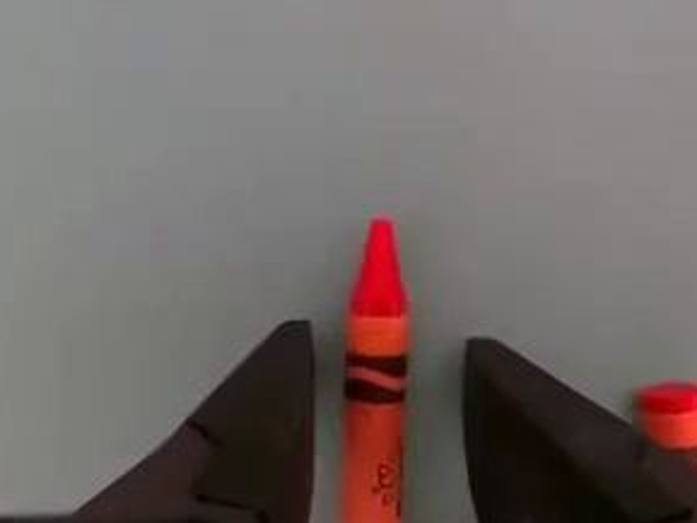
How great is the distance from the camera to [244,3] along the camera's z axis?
4.01 inches

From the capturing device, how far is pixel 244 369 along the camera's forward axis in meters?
0.093

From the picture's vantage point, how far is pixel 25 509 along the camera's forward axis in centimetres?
10.7

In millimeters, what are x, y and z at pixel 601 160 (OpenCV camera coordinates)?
(32, -13, 100)

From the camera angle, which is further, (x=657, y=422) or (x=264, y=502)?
(x=657, y=422)

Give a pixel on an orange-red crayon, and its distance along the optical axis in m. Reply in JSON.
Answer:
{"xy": [375, 432], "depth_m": 0.098}

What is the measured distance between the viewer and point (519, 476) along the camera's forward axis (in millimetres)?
89

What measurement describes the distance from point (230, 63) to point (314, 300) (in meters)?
0.033

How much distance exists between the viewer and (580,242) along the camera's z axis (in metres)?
0.100

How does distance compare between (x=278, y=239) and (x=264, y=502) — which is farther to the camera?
(x=278, y=239)

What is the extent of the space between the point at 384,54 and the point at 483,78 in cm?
1.3

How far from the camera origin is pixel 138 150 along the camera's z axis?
0.340 ft

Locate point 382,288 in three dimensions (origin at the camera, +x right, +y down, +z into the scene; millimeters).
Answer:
(4, 3, 98)

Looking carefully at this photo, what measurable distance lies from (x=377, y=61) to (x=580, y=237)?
0.034 meters

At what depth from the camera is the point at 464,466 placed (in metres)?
0.104

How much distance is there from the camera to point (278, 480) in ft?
0.239

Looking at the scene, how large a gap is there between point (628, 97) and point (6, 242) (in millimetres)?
84
